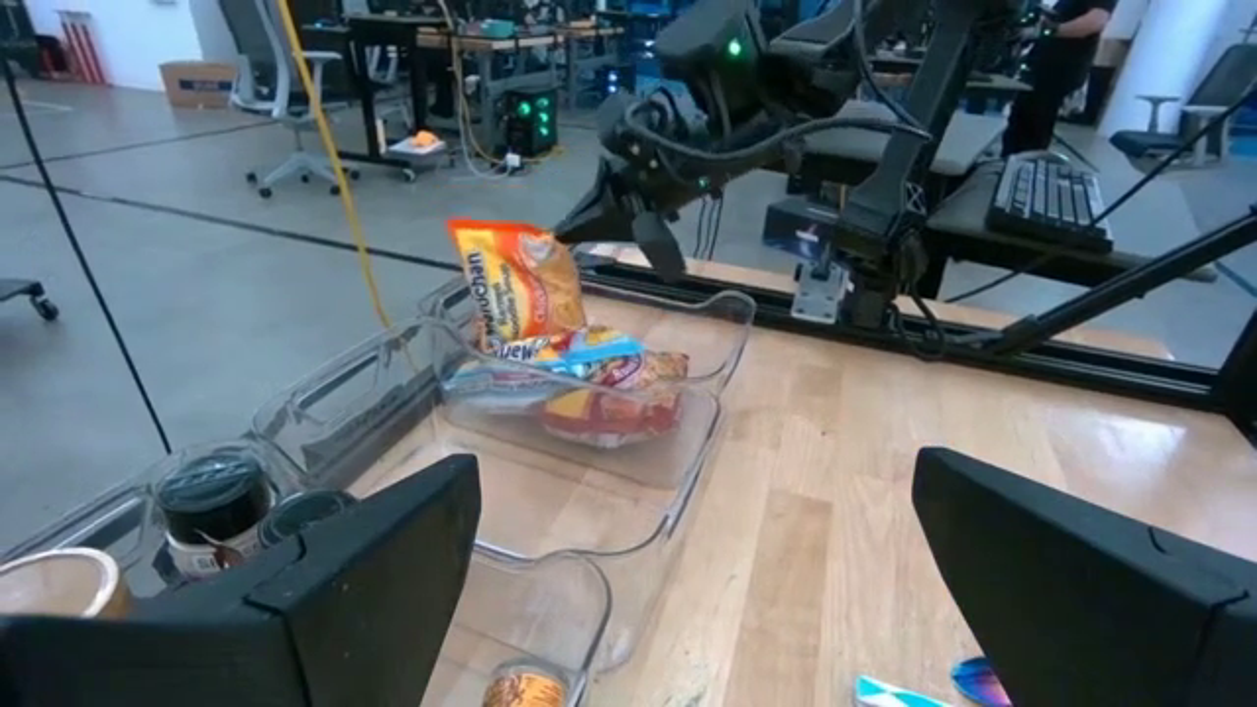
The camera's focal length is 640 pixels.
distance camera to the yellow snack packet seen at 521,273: 52.2 centimeters
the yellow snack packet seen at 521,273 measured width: 8.7 centimeters
